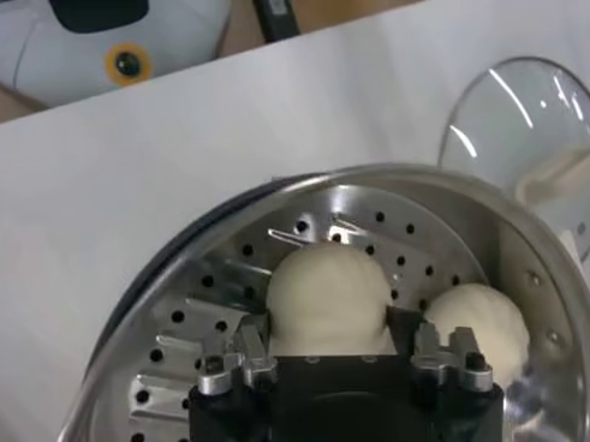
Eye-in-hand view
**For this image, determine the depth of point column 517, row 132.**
18.9 inches

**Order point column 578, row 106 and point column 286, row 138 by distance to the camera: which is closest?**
point column 286, row 138

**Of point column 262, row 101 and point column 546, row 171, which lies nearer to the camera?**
point column 262, row 101

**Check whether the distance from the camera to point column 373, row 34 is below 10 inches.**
no

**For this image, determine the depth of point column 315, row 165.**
15.9 inches

